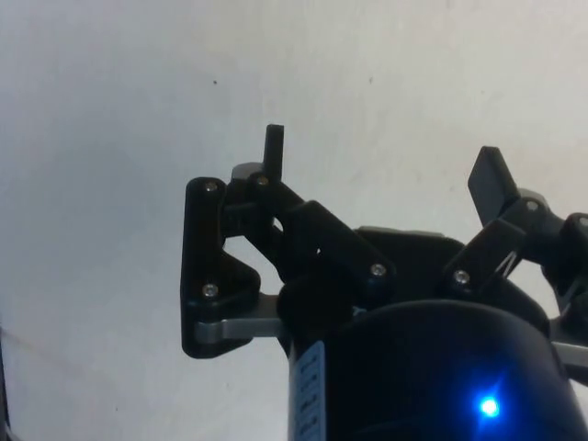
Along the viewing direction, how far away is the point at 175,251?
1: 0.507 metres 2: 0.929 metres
1: 0.507 metres
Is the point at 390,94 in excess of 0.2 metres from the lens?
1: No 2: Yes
2: Yes
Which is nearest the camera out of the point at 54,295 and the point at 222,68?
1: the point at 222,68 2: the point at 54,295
1: the point at 222,68
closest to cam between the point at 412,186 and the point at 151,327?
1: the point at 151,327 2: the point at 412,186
2: the point at 412,186
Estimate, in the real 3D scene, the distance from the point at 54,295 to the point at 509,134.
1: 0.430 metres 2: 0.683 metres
1: 0.430 metres
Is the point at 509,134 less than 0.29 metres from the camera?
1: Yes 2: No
2: No
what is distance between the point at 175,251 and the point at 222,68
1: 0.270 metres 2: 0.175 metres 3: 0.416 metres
2: 0.175 metres
